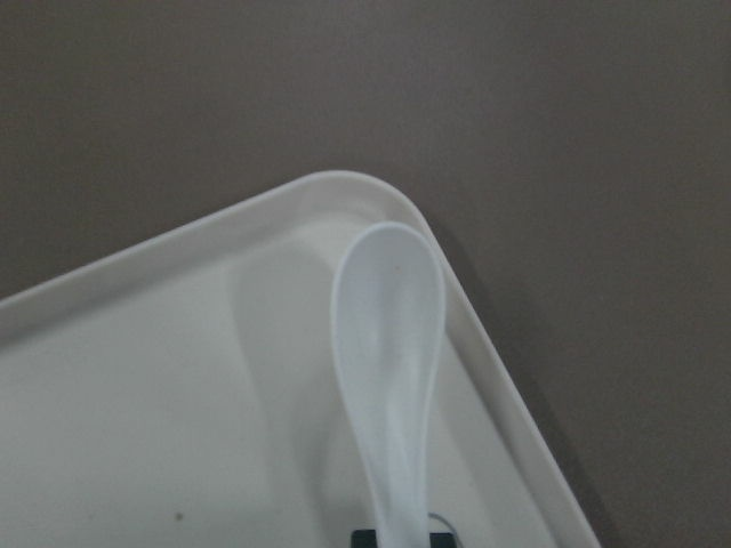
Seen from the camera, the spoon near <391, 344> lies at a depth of 7.3 in.
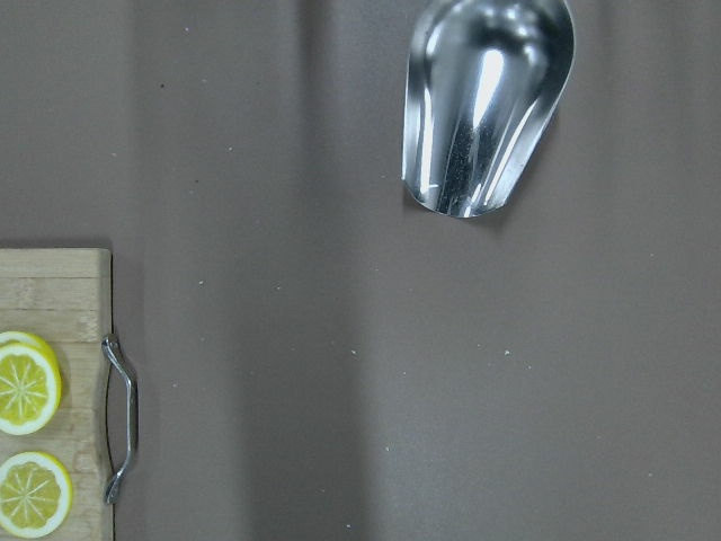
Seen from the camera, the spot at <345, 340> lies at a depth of 14.2 in.
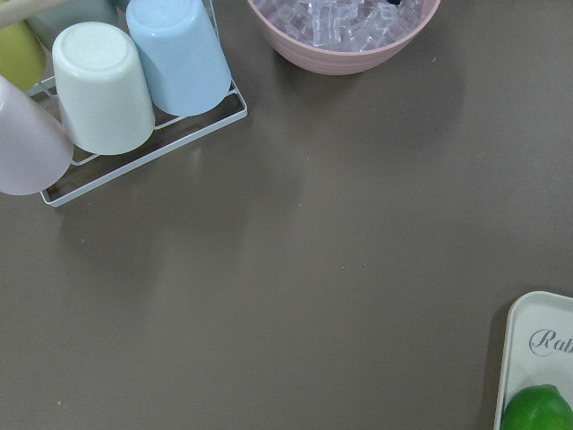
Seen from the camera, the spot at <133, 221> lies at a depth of 16.9 in.
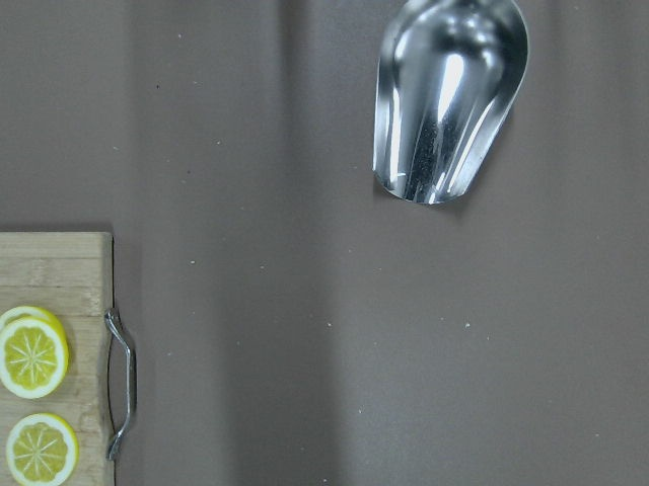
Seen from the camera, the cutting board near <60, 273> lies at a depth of 14.4 in.
